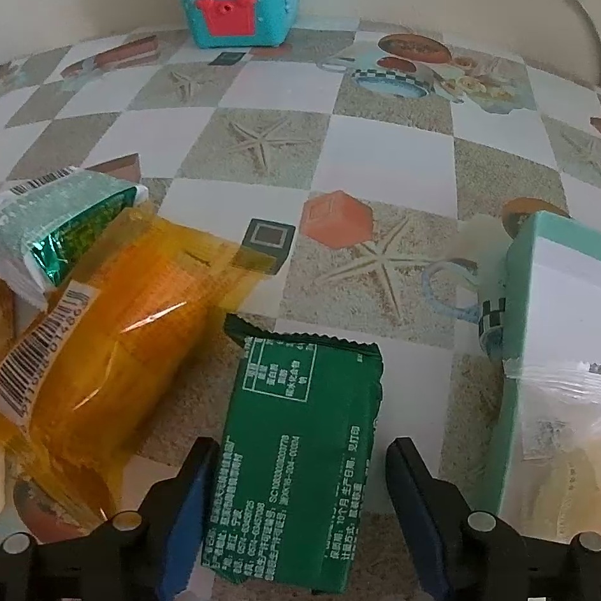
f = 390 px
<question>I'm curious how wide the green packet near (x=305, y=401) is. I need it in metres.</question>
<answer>0.040 metres.</answer>
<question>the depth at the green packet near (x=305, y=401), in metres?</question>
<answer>0.107 metres.</answer>
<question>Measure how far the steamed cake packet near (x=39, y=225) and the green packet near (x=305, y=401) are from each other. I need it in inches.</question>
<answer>4.4 inches.</answer>
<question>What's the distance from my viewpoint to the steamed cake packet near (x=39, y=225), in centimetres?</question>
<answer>11.4 centimetres.</answer>
